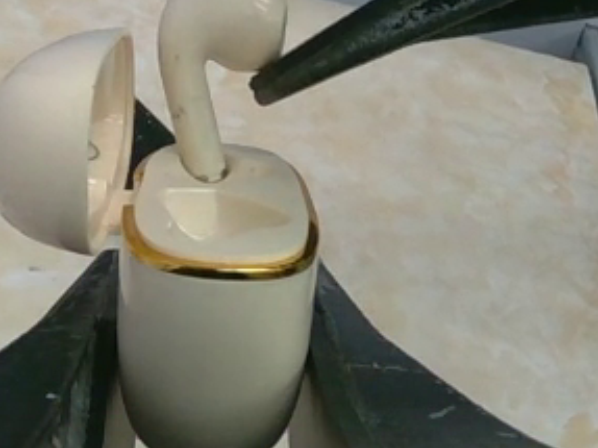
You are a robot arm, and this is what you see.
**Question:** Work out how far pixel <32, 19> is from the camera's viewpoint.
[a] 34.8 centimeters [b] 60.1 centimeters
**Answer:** b

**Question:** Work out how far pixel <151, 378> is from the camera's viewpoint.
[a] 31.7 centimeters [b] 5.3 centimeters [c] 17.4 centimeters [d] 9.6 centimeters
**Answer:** d

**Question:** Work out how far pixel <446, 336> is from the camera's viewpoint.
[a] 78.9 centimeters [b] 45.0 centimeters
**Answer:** b

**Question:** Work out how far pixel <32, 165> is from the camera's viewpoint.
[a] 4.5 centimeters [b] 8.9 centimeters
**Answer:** b

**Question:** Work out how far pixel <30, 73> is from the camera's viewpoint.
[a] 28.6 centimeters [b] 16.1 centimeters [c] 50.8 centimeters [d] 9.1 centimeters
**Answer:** d

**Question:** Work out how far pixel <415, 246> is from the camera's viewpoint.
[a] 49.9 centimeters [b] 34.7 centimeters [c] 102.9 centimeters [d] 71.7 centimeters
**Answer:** a

